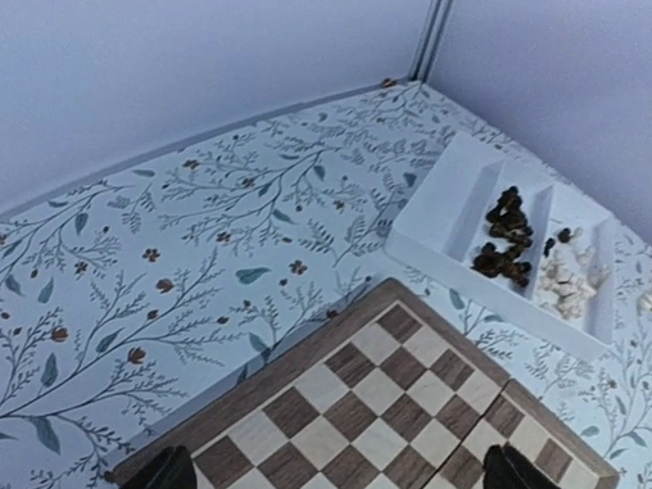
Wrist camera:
In the depth comparison of the surface at <340, 95> and the surface at <236, 32>, the closer one is the surface at <236, 32>.
Relative to the camera, the surface at <230, 321> sits at a depth of fourteen inches.
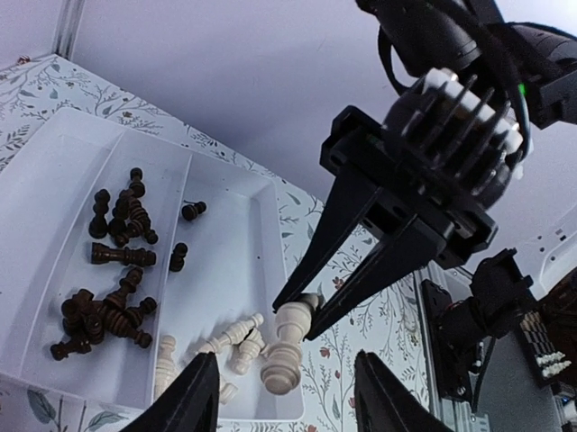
In the depth comparison of the surface at <450, 339> and the surface at <261, 136>, the closer one is the surface at <450, 339>.
Relative to the camera, the surface at <48, 347> sits at a depth of six inches.
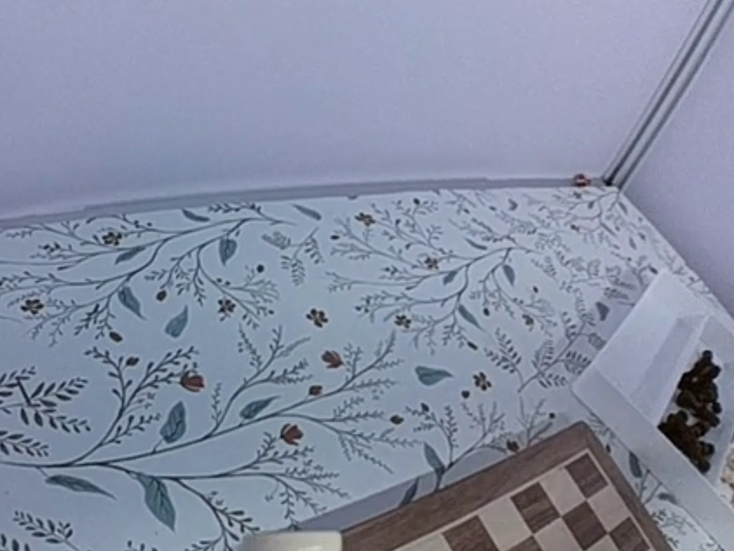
In the depth comparison of the surface at <54, 332> and the surface at <382, 102>, the closer one is the surface at <54, 332>.
Relative to the camera, the surface at <611, 56> sits at a depth of twenty-seven inches.
